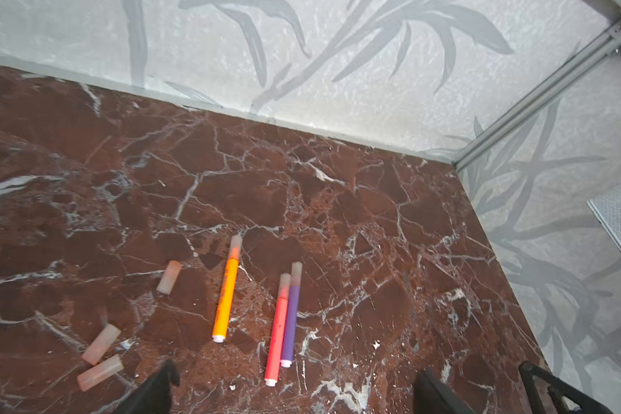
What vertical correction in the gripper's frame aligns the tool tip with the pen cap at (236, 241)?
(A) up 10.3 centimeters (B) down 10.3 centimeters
B
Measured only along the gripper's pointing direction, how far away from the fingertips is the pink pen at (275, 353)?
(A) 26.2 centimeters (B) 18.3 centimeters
B
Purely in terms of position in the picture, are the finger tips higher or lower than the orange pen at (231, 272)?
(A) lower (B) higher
A
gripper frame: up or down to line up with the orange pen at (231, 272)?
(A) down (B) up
A
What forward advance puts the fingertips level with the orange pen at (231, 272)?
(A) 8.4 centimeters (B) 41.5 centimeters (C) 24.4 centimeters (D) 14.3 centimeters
C
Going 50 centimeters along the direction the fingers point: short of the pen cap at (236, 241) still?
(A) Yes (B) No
B
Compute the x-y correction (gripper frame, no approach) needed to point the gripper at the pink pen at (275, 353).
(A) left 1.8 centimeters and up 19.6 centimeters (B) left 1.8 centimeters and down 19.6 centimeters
B
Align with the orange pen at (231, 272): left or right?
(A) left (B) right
A
